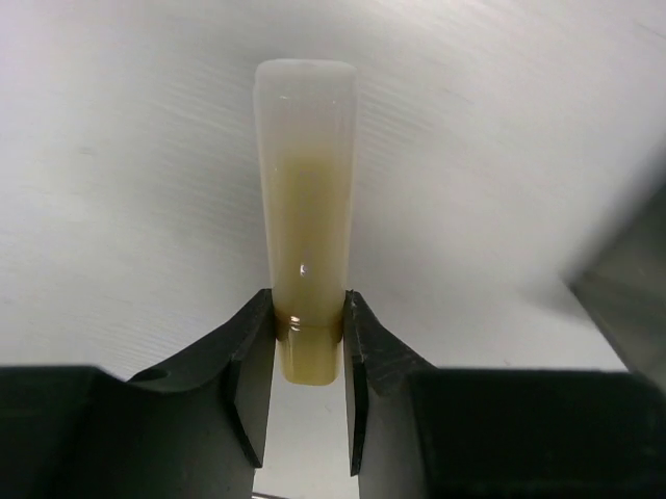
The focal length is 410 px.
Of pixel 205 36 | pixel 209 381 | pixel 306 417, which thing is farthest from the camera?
pixel 306 417

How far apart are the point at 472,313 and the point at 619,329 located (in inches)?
3.36

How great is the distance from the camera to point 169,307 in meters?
0.20

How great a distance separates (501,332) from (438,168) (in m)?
0.10

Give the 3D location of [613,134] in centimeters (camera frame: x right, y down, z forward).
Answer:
(11.5, -4.7, 16.1)

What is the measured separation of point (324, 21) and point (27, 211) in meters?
0.14

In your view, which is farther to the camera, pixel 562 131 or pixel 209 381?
pixel 562 131

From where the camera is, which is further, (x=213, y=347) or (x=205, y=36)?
(x=205, y=36)

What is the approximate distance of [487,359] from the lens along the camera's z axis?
230 mm

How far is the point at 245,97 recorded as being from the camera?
150 millimetres

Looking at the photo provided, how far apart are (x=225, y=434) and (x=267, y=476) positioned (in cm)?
25.6

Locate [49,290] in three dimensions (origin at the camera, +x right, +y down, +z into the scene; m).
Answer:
(-0.134, 0.018, 0.196)

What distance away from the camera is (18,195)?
0.554ft

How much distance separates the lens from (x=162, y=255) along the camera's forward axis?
0.19 m

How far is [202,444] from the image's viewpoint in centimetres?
6.2

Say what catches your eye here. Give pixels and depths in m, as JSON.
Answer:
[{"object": "translucent pale yellow stick", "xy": [304, 187], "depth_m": 0.109}]

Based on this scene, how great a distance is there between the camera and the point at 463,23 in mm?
138

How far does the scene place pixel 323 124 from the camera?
10.0 centimetres
